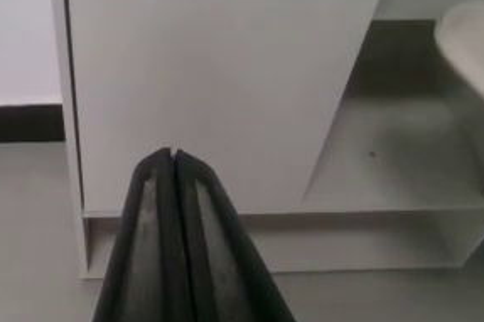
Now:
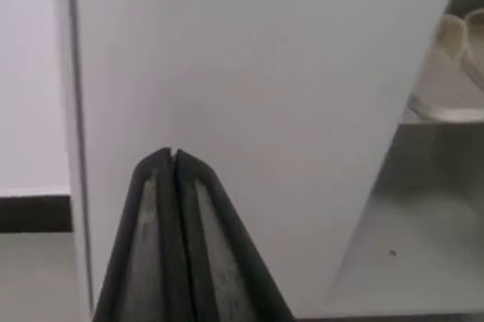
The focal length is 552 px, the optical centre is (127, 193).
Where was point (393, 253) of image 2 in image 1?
[370, 154]
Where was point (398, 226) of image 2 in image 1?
[377, 129]
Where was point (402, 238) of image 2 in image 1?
[379, 140]
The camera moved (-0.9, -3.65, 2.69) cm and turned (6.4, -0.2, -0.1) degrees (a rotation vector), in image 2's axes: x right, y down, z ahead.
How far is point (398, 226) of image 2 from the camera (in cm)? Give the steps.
Match in image 1: (377, 129)
Lens distortion: small
Without the rotation = (377, 129) rotated by (-6.4, 0.2, 0.1) degrees = (378, 191)
Disparity in y = 191 − 226 = -35 px
Pixels from centre = 191 − 193 = -2 px
Depth = (focal length × move down − pixels from centre × move ahead) / disparity = (552 × (-3.65) − (-2) × 2.69) / (-35) = (-2014.8 − (-5.38)) / (-35) = -2009.42 / (-35) = 57.4 cm
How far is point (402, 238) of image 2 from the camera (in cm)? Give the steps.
Match in image 1: (379, 140)
Lens distortion: small
Without the rotation = (379, 140) rotated by (-6.4, 0.2, 0.1) degrees = (380, 202)
Disparity in y = 202 − 238 = -36 px
Pixels from centre = 202 − 193 = 9 px
Depth = (focal length × move down − pixels from centre × move ahead) / disparity = (552 × (-3.65) − 9 × 2.69) / (-36) = (-2014.8 − 24.21) / (-36) = -2039.01 / (-36) = 56.6 cm
